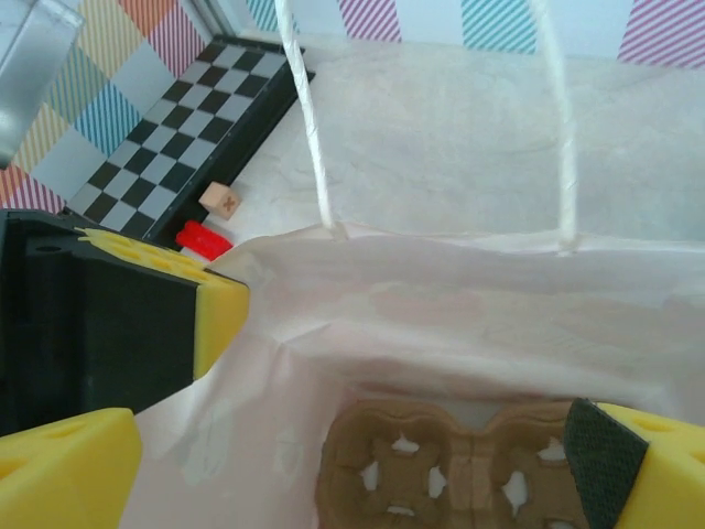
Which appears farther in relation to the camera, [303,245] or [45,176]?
[45,176]

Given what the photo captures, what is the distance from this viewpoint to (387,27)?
580 millimetres

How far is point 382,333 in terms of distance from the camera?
26.5cm

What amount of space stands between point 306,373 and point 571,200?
30.3 cm

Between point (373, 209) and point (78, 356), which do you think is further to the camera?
point (373, 209)

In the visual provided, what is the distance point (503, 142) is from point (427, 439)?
0.32 meters

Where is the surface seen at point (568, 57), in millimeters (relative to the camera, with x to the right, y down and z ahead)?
(255, -240, 493)

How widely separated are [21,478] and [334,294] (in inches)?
6.73

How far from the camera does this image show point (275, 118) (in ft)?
1.91

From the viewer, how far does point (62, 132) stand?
588 millimetres

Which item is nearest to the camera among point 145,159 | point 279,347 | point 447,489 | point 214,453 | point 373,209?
point 214,453

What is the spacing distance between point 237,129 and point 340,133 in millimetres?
130

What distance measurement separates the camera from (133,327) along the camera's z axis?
5.25 inches

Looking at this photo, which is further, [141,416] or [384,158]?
[384,158]

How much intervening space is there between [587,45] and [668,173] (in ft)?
0.58

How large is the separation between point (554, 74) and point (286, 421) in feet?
1.55

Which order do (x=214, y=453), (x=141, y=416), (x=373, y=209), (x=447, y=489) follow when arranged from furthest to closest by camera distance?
(x=373, y=209) > (x=447, y=489) > (x=214, y=453) > (x=141, y=416)

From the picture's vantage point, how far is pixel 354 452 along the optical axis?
0.35 metres

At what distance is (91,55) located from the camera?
0.59 m

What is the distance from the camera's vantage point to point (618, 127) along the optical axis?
43.6 cm

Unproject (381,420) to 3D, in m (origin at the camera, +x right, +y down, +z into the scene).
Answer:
(0.027, 0.122, 0.341)

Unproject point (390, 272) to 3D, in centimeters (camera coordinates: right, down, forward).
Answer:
(1.9, 0.3, 19.5)

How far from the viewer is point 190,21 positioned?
70.2 cm
